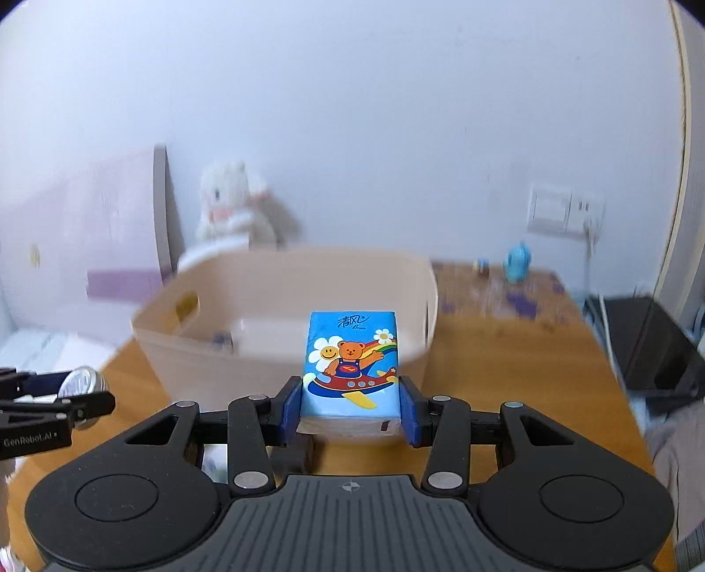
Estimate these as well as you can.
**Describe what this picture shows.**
A black gripper holds a blue pack with a cartoon bear on it in front of a beige open-topped bin on a wooden table, with a pale wall behind.

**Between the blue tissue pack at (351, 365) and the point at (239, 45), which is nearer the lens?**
blue tissue pack at (351, 365)

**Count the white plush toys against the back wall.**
One

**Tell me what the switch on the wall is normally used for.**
Turning lights on and off

